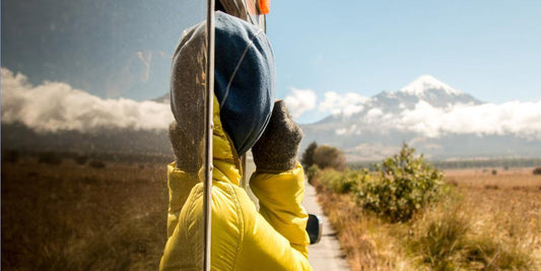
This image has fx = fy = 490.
Range to the gray glove at [278, 141]? Give it in m. A rough figure will do. 0.99 m.
How far into the scene is the jacket sleeve at [283, 204], counting from the camera? Give it in m. A rough figure will do. 0.98 m from the camera.
How far off is point [177, 198] from whoever took this picture? Give it in m. A rough figure will do. 0.75 m from the camera.
For my depth test, please say which of point [25, 120] and point [292, 152] is the farther object. Point [292, 152] is the more distant one.
Distance of the jacket sleeve at [283, 204] relative to the gray glove at [278, 141]? Give it in m. A rough figure will do. 0.13 m
What distance is point [10, 118] from the camera at? Give it in m. A rough figure will do. Approximately 0.46 m.
